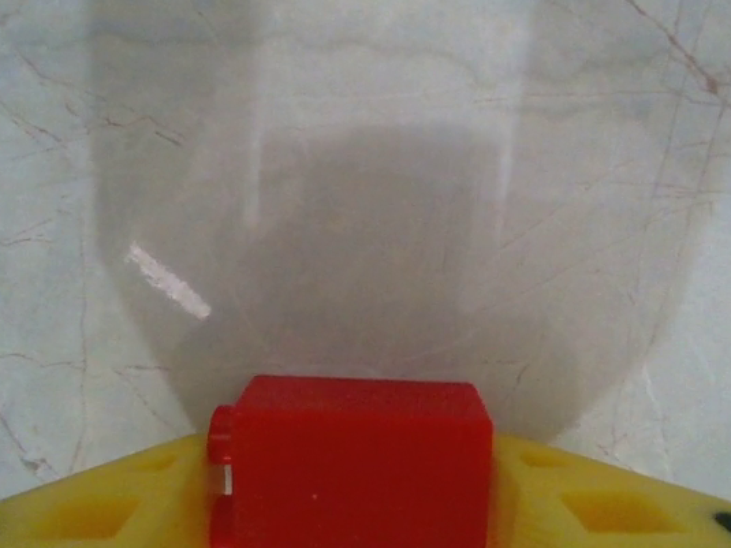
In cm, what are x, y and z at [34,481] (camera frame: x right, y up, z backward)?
(-6.1, -3.8, -9.7)

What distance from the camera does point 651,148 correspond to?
8.5 cm

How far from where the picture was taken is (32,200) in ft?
0.291

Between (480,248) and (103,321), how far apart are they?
6.6 cm

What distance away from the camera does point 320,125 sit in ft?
0.282

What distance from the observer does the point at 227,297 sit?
9.1cm

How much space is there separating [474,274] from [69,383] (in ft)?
0.242

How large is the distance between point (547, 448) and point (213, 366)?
0.183ft

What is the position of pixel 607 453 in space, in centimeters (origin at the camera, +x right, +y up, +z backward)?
(4.1, -3.0, -9.3)

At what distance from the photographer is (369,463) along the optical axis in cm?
7.7

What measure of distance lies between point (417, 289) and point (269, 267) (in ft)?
0.082

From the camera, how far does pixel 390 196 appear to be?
8.7 centimetres

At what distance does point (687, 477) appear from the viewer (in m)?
0.094

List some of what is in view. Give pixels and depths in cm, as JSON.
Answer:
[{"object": "red brick", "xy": [361, 469], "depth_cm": 7.7}]

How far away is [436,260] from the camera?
8.9 centimetres
